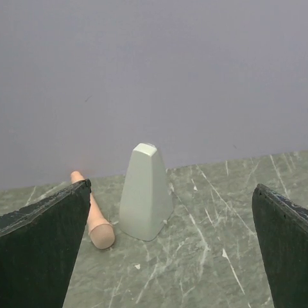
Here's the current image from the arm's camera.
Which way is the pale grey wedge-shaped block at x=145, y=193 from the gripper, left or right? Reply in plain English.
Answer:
Aligning the TCP with the pale grey wedge-shaped block at x=145, y=193 requires a shift to the left.
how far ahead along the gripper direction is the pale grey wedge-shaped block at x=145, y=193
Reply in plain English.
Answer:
Along the tool axis, the pale grey wedge-shaped block at x=145, y=193 sits beyond the tool tip by 19.6 cm.
